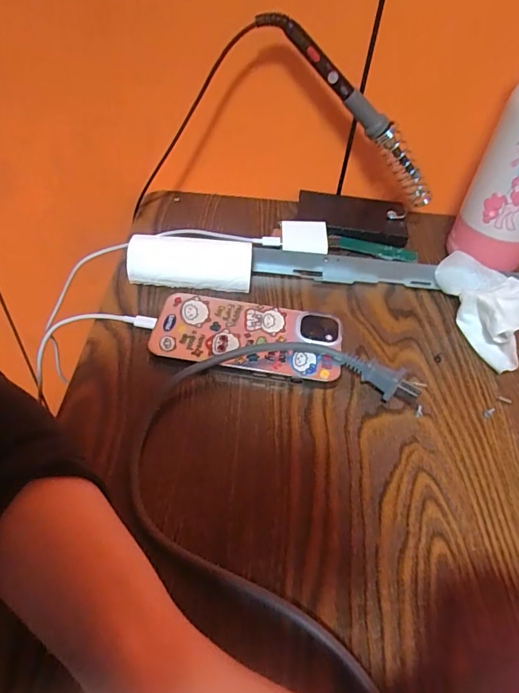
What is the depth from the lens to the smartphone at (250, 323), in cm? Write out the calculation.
Opposite edges: (157, 320), (341, 349)
Physical span across the view ≈ 14.7 cm
Span in pixels = √((341 - 157)² + (349 - 320)²) = 186 px
Focal length ≈ 460 px
Depth = focal length · physical span / span in pixels = 460 · 14.7 / 186 = 36.4 cm
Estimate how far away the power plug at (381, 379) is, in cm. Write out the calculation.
Opposite edges: (333, 356), (420, 394)
Physical span across the view ≈ 6.8 cm
Span in pixels = √((420 - 333)² + (394 - 356)²) = 95 px
Depth = focal length · physical span / span in pixels = 460 · 6.8 / 95 = 32.9 cm
